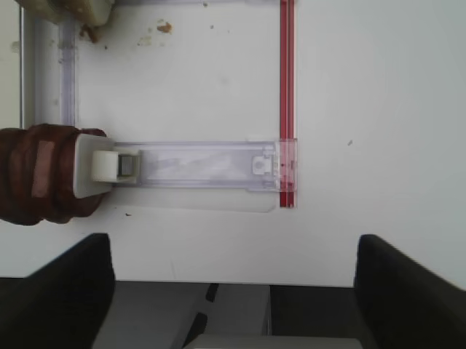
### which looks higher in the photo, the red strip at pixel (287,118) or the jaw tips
The red strip at pixel (287,118).

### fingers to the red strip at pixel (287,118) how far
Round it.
15 centimeters.

